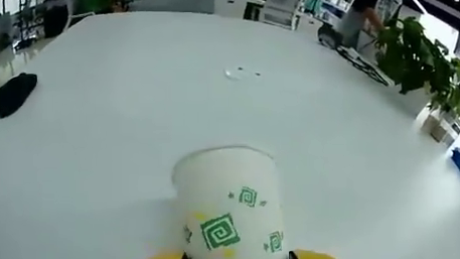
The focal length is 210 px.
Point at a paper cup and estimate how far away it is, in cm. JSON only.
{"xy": [226, 186], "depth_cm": 10.3}
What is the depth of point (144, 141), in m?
0.200
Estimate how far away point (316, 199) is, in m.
0.198
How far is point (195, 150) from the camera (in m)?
0.207
